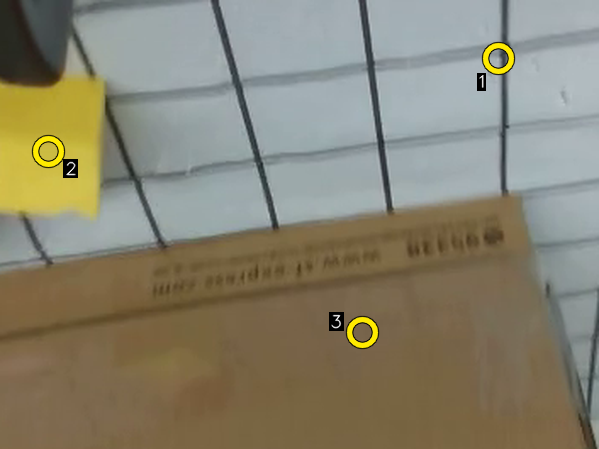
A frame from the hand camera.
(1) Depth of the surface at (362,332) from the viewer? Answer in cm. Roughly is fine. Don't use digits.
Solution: forty centimetres
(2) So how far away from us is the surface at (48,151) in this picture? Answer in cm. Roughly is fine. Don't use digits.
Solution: thirty-seven centimetres
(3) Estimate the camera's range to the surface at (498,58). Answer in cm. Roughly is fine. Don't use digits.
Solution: thirty-nine centimetres
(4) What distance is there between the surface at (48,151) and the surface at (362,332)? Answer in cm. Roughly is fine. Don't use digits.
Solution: fourteen centimetres
